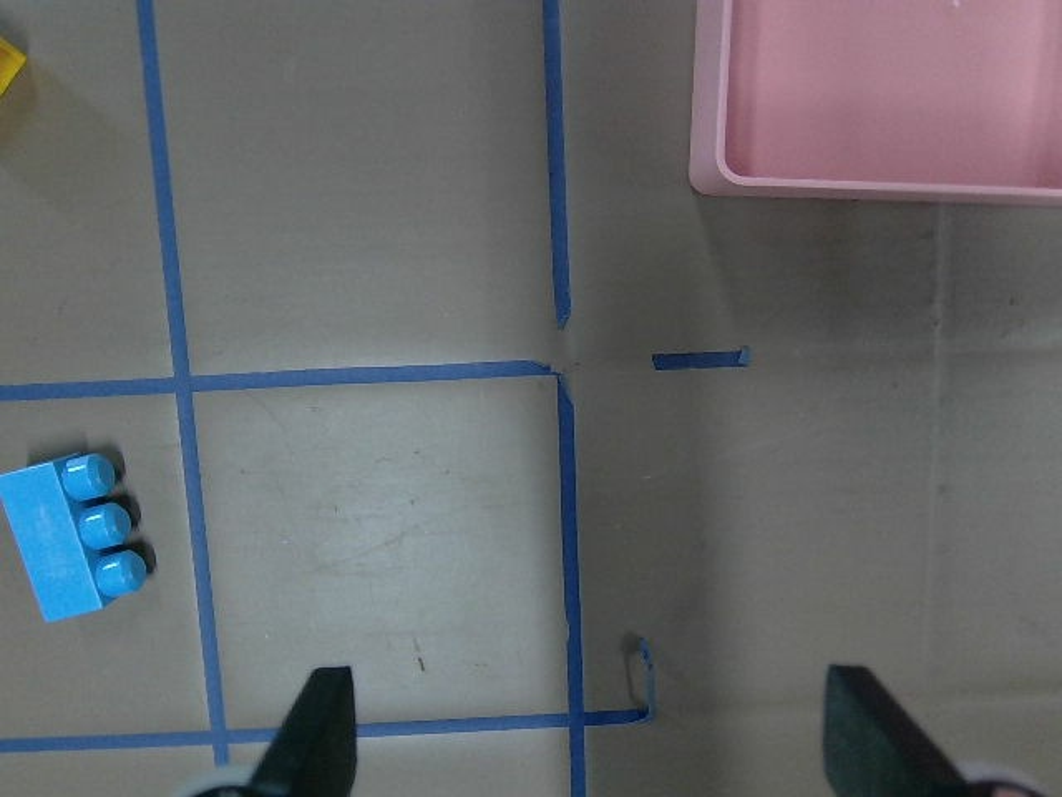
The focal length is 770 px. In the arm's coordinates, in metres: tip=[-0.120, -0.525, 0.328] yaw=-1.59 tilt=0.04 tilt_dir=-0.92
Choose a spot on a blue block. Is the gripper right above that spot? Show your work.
Blue block: pixel (68, 532)
Going straight down, the gripper lands at: (543, 444)
Gap right in the picture ≈ -0.290 m
Gap up in the picture ≈ -0.045 m
Picture right, in the arm's axes = (cos(yaw), sin(yaw)) = (cos(-1.59), sin(-1.59)) = (-0.019, -1.000)
Picture up, in the arm's axes = (-sin(yaw), cos(yaw)) = (1.000, -0.019)
Move = gap right × picture right + gap up × picture up = -0.290 × (-0.019, -1.000) + (-0.045) × (1.000, -0.019) = (-0.039, 0.291) m
New position = tip + move = (-0.120, -0.525) + (-0.039, 0.291) = (-0.159, -0.234) m
Length of the move = √((-0.039)² + 0.291²) = 0.294 m
Lined up (within 0.02 m)? 0.294 ≥ 0.02, so no
